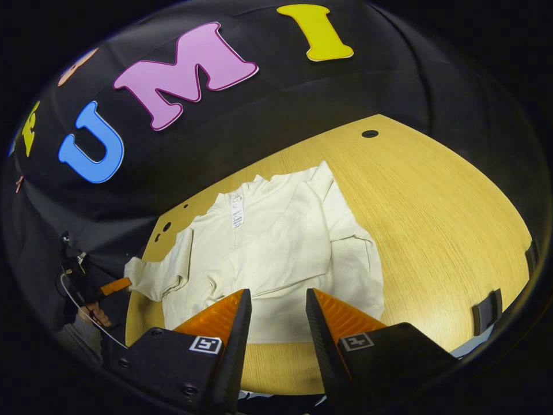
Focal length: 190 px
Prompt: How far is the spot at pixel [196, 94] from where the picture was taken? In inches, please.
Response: Somewhere near 15.4 in.

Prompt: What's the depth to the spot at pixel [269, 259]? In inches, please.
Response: 13.0 in or so.

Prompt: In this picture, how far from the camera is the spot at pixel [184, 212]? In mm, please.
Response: It's about 667 mm away.

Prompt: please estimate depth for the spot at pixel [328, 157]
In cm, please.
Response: Roughly 50.6 cm.

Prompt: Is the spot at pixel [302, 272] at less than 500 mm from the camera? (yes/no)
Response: Yes

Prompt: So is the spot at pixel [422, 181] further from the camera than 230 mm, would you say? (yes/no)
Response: Yes

